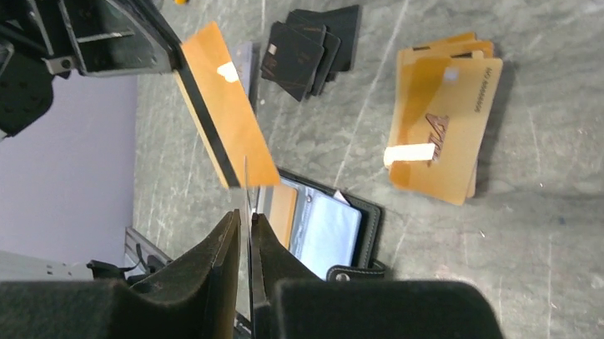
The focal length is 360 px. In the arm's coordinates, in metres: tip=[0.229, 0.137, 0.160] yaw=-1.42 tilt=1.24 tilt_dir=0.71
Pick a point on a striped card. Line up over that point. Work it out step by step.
Striped card: at (228, 112)
Where the gripper would land: (447, 208)
Error right in the image ≈ -0.037 m
Error up in the image ≈ 0.052 m
Image right, in the arm's axes = (cos(yaw), sin(yaw)) = (cos(-1.42), sin(-1.42)) = (0.150, -0.989)
Image up, in the arm's axes = (-sin(yaw), cos(yaw)) = (0.989, 0.150)
Move = error right × image right + error up × image up = -0.037 × (0.150, -0.989) + 0.052 × (0.989, 0.150) = (0.046, 0.044) m
Goal = tip + move = (0.229, 0.137) + (0.046, 0.044) = (0.275, 0.181) m
Length of the move = √(0.046² + 0.044²) = 0.064 m
Already lined up (within 0.02 m)? 0.064 ≥ 0.02, so no
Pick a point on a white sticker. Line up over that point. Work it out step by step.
White sticker: at (409, 154)
Where the gripper would land: (447, 208)
Error right in the image ≈ -0.019 m
Error up in the image ≈ 0.036 m
Image right, in the arm's axes = (cos(yaw), sin(yaw)) = (cos(-1.42), sin(-1.42)) = (0.150, -0.989)
Image up, in the arm's axes = (-sin(yaw), cos(yaw)) = (0.989, 0.150)
Move = error right × image right + error up × image up = -0.019 × (0.150, -0.989) + 0.036 × (0.989, 0.150) = (0.033, 0.024) m
Goal = tip + move = (0.229, 0.137) + (0.033, 0.024) = (0.262, 0.161) m
Length of the move = √(0.033² + 0.024²) = 0.041 m
Already lined up (within 0.02 m)? 0.041 ≥ 0.02, so no
